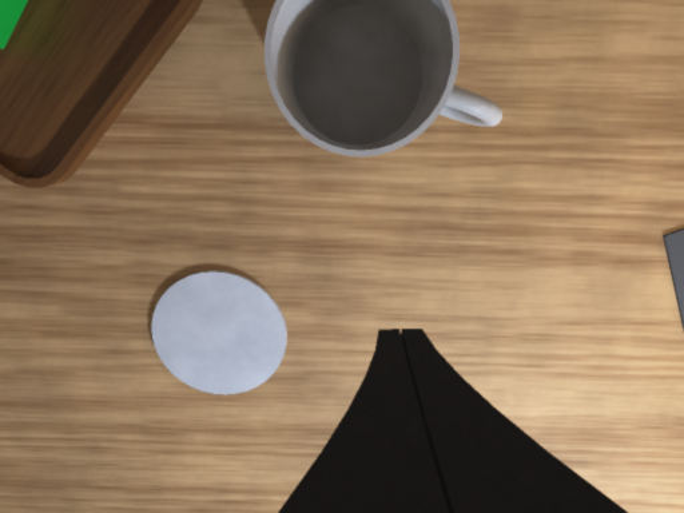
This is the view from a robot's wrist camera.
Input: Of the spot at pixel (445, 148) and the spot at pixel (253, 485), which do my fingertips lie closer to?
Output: The spot at pixel (445, 148)
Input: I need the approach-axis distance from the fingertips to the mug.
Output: Approximately 18.7cm
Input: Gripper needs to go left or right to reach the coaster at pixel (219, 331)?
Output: Left
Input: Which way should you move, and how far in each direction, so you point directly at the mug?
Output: Left 0.4cm, then up 9.6cm
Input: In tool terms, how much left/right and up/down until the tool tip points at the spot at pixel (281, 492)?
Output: Left 7.2cm, then down 23.4cm
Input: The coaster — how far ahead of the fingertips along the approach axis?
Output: Approximately 18.9cm
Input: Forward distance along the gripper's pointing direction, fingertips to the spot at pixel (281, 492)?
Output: Approximately 19.6cm
